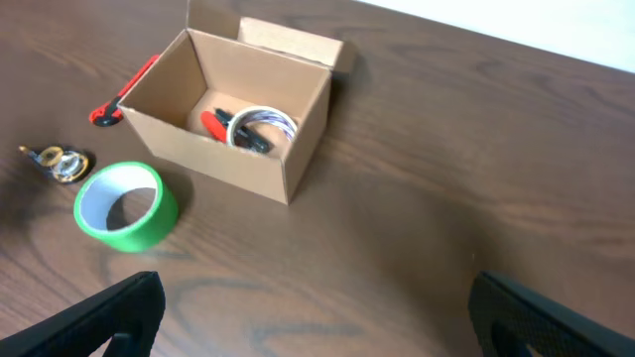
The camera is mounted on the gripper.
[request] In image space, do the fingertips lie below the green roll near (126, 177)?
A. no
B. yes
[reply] B
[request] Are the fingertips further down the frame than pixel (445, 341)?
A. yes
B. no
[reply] B
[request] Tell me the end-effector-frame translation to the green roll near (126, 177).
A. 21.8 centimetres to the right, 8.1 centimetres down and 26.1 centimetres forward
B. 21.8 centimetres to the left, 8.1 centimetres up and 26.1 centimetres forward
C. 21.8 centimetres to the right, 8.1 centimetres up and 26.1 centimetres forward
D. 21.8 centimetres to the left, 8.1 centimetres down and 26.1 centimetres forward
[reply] D
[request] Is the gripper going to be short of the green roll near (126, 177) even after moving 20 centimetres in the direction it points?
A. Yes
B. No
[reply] A
